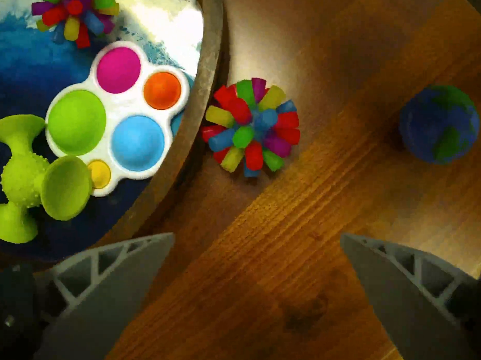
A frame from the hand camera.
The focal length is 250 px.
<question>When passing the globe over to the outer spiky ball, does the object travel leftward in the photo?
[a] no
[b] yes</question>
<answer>b</answer>
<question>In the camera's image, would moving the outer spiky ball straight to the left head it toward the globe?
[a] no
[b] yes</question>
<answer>a</answer>
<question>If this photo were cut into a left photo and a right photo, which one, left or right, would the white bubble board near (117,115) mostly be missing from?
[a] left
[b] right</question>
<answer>b</answer>
